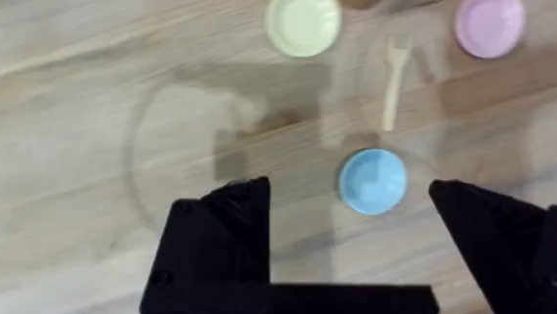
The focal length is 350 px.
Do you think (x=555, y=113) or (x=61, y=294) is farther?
(x=555, y=113)

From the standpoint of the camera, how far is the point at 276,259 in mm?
432

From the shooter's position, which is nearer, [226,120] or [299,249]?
[226,120]

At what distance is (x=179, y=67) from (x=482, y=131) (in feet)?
1.208

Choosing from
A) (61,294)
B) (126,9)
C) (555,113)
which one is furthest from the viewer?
(555,113)

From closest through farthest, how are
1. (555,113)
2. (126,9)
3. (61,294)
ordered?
(126,9), (61,294), (555,113)

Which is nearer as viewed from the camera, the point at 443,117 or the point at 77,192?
the point at 77,192

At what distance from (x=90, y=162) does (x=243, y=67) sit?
20.4 cm

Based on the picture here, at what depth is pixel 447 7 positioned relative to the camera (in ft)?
1.358

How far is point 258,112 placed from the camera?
0.408m

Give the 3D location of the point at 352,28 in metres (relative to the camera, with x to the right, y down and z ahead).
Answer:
(0.084, -0.146, 0.407)

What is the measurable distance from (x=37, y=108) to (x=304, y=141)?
30.0 cm

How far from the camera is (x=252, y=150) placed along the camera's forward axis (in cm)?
41.3

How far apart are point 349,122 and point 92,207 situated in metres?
0.314

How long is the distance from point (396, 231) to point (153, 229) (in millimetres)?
296

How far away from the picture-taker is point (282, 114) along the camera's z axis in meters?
0.411

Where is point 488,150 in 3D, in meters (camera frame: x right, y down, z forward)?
(0.258, -0.008, 0.441)

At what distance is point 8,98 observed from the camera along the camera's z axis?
38.0 centimetres

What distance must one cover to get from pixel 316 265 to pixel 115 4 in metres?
0.377

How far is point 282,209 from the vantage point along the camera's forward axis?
16.72 inches

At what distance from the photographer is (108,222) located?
407 millimetres

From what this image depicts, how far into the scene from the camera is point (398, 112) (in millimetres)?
424

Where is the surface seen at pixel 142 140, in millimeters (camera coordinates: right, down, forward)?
(-155, -19, 399)
